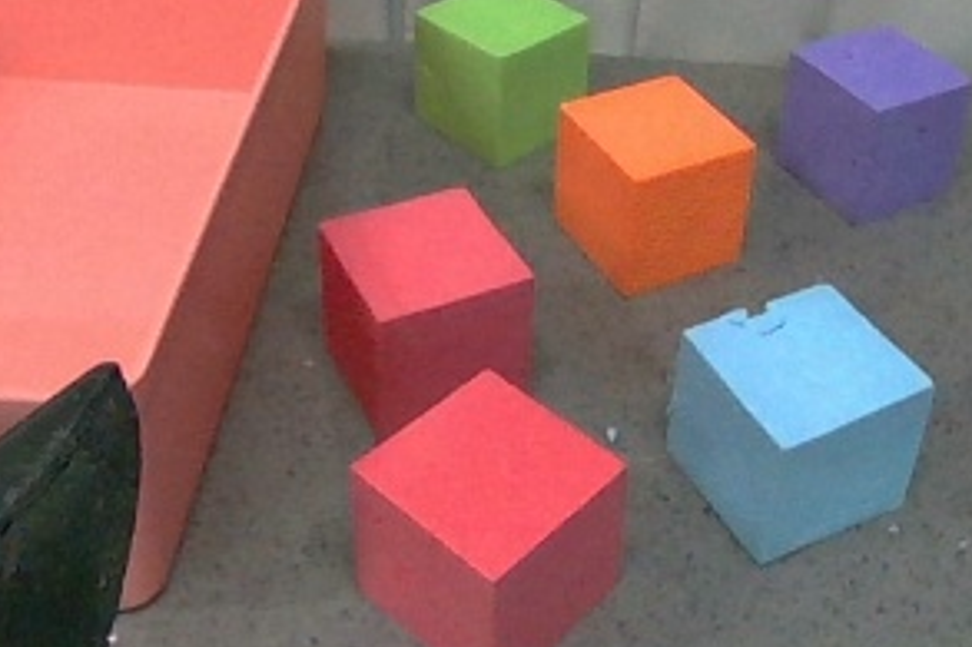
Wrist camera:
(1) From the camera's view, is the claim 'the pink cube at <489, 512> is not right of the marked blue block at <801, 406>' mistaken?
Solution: No
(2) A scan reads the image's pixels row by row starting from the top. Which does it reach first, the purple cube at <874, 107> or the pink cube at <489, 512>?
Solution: The purple cube
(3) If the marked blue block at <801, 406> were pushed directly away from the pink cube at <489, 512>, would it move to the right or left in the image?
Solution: Right
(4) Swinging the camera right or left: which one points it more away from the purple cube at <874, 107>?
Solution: Left
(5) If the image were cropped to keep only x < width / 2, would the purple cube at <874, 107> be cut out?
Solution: Yes
